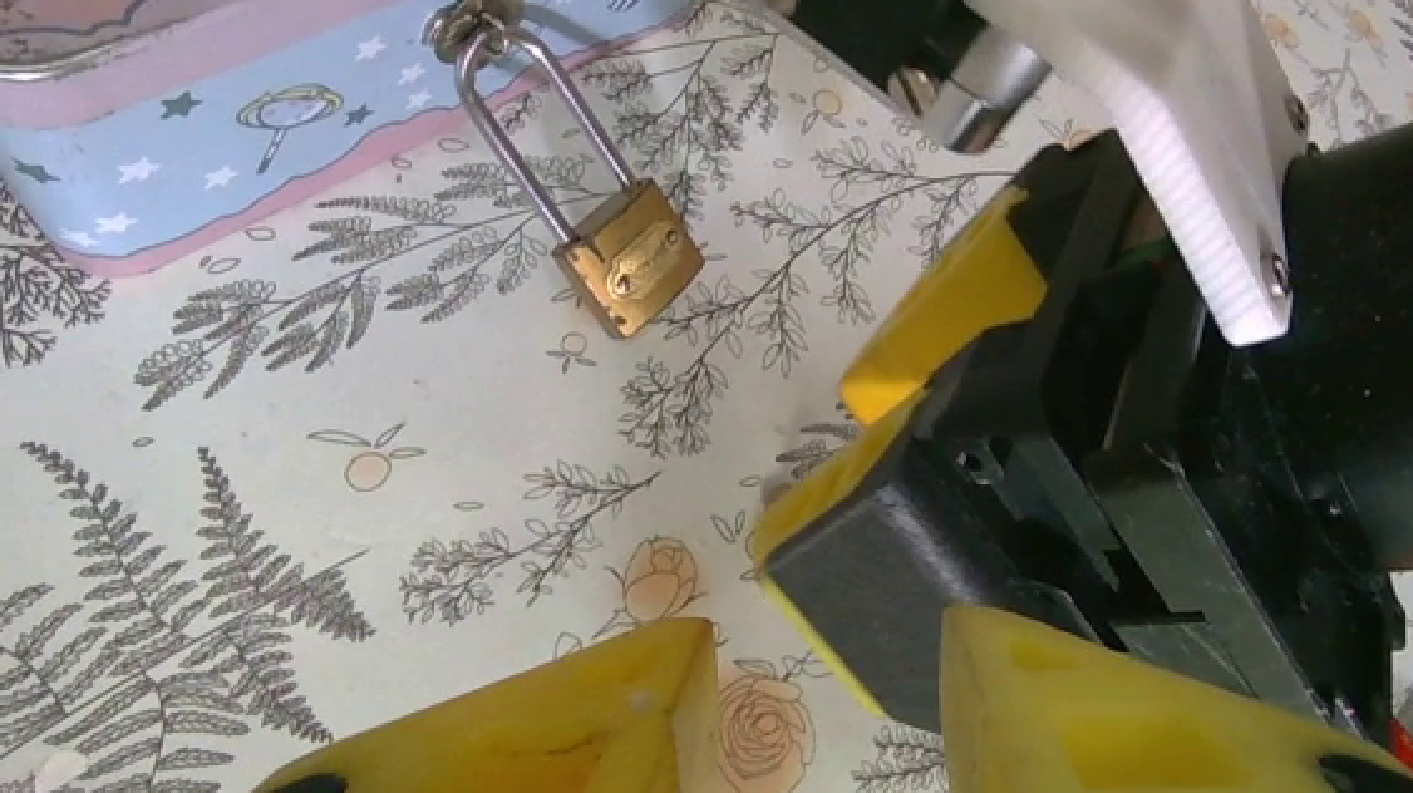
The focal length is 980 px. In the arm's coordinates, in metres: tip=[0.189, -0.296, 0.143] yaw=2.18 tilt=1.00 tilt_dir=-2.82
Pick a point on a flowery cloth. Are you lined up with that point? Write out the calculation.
Flowery cloth: pixel (332, 470)
Where the gripper would land if lowered vertically: (577, 740)
Gap right in the image ≈ -0.056 m
Gap up in the image ≈ 0.049 m
Image right, in the arm's axes = (cos(yaw), sin(yaw)) = (cos(2.18), sin(2.18)) = (-0.572, 0.820)
Image up, in the arm's axes = (-sin(yaw), cos(yaw)) = (-0.820, -0.572)
Move = gap right × image right + gap up × image up = -0.056 × (-0.572, 0.820) + 0.049 × (-0.820, -0.572) = (-0.008, -0.074) m
Goal = tip + move = (0.189, -0.296) + (-0.008, -0.074) = (0.181, -0.370) m
Length of the move = √((-0.008)² + (-0.074)²) = 0.074 m
Lined up (within 0.02 m)? 0.074 ≥ 0.02, so no
